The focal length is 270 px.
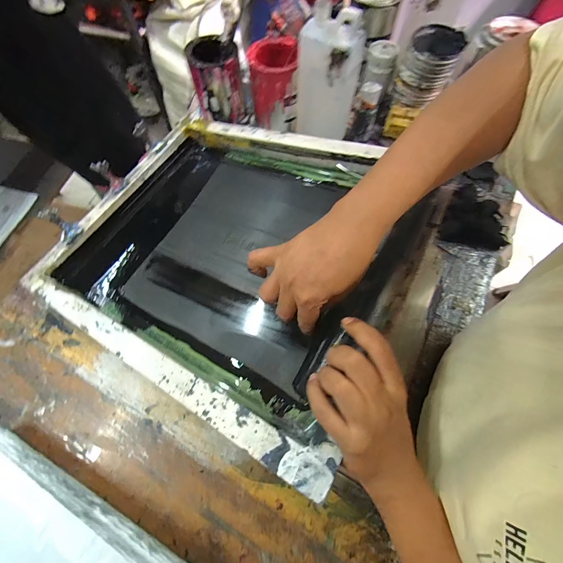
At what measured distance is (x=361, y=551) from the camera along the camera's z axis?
0.343 m

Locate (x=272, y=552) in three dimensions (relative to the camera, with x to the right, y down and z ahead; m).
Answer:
(-0.011, 0.340, 0.345)

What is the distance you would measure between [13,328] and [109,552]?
38.8cm

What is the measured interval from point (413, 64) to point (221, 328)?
62.0 centimetres

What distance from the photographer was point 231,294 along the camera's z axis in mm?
402

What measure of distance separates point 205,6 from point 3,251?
1.207 m

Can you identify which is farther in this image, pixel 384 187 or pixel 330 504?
pixel 330 504

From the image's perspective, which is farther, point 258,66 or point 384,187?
point 258,66

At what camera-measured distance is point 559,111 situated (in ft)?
0.733

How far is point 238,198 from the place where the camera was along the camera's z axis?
1.680 feet

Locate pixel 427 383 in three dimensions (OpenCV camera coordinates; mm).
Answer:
(227, 159, 428)

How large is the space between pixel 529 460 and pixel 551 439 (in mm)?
23

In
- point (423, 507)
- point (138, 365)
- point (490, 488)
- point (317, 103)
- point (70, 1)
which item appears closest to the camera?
point (490, 488)

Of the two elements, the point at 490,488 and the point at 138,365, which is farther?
the point at 138,365

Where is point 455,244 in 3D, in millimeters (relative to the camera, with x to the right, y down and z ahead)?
(333, -71, 523)

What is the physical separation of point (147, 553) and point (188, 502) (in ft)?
0.203

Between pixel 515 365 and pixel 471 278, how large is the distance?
0.291 metres

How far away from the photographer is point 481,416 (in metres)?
0.264

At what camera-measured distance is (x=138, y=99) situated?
161.2cm

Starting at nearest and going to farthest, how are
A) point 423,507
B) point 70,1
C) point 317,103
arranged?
1. point 423,507
2. point 317,103
3. point 70,1

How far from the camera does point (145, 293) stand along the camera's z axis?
438 mm

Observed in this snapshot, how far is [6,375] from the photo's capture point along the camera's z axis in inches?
17.59

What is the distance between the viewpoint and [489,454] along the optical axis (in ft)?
0.786
